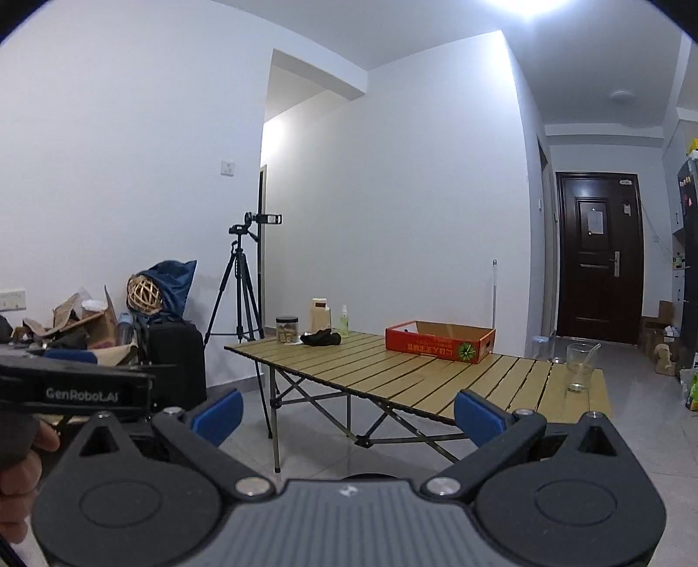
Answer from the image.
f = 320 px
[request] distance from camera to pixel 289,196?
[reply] 3.36 m
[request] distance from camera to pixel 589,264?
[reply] 3.27 m
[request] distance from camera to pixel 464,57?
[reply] 1.84 m
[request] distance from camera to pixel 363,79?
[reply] 2.49 m
